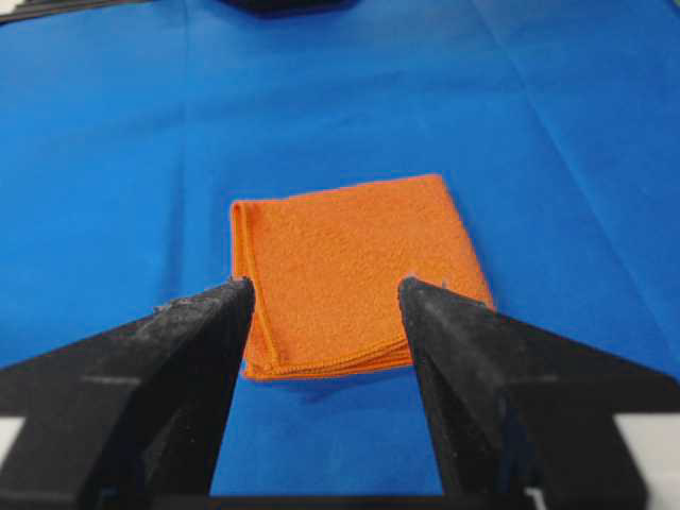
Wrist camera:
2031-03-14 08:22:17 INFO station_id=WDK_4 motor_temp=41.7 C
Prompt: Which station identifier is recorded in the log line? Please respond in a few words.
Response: The identifier is WDK_4.

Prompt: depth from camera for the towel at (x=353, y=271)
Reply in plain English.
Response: I'd estimate 41.6 cm.

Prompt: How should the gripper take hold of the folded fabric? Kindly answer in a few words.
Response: Pinch a folded edge gently.

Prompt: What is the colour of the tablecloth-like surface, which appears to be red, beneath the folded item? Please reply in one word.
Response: Blue

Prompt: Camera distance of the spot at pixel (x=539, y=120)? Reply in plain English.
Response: Roughly 53.0 cm.

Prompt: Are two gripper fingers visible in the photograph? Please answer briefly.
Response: Yes, two are visible.

